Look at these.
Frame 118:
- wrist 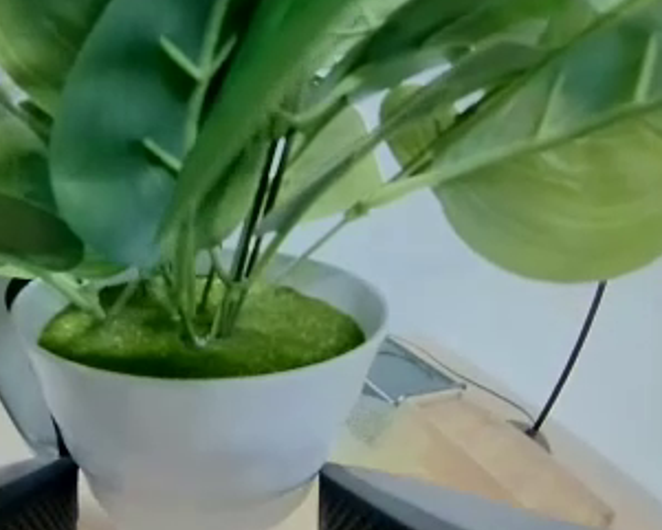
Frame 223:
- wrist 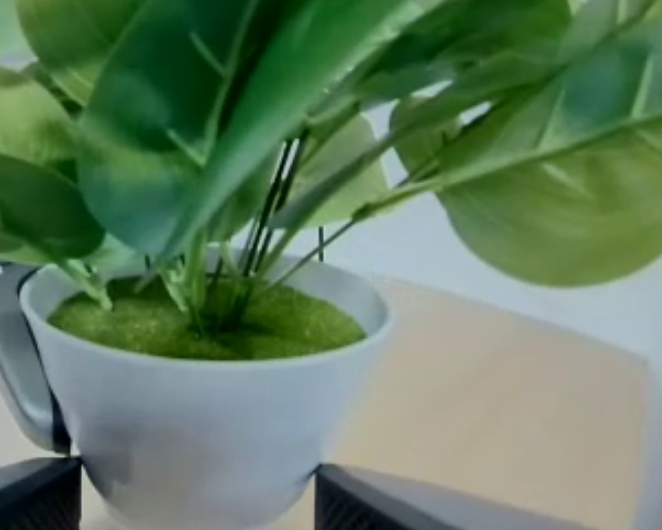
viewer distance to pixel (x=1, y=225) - 4.6 cm
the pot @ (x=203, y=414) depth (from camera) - 5.1 cm
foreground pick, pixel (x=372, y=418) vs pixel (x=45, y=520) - pixel (x=45, y=520)
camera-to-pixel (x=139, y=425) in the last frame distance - 4.9 cm
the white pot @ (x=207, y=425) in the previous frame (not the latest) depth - 6.4 cm
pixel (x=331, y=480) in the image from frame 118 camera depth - 9.6 cm
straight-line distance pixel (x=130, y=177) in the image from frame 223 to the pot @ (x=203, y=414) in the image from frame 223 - 4.7 cm
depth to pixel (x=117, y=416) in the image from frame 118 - 6.0 cm
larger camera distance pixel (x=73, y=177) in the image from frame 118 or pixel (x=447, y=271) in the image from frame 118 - pixel (x=447, y=271) in the image from frame 118
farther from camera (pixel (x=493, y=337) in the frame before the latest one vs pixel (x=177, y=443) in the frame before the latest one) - pixel (x=493, y=337) in the frame before the latest one
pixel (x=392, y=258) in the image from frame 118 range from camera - 96.4 cm
